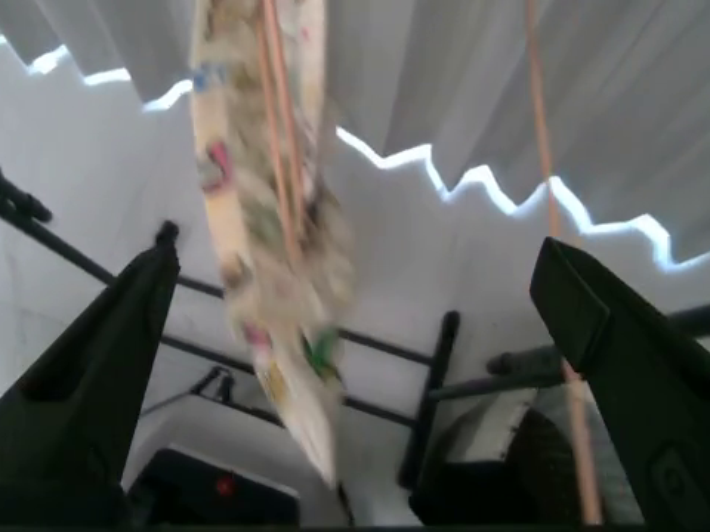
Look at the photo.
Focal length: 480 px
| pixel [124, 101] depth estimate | 121.1 centimeters |
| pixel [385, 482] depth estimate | 102.6 centimeters |
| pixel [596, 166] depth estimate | 108.1 centimeters |
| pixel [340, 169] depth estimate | 121.3 centimeters |
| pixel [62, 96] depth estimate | 119.8 centimeters |
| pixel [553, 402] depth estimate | 87.1 centimeters |
